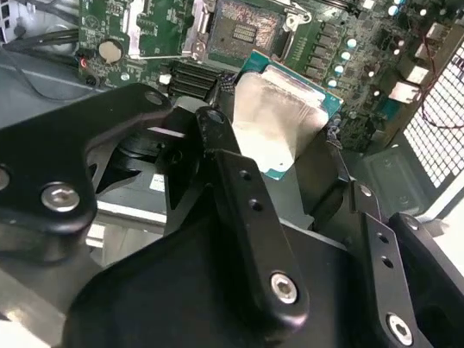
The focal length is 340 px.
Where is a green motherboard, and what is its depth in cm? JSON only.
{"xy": [177, 7], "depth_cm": 29.1}
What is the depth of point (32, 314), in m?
0.06
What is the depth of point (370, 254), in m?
0.08
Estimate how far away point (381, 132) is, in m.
0.33
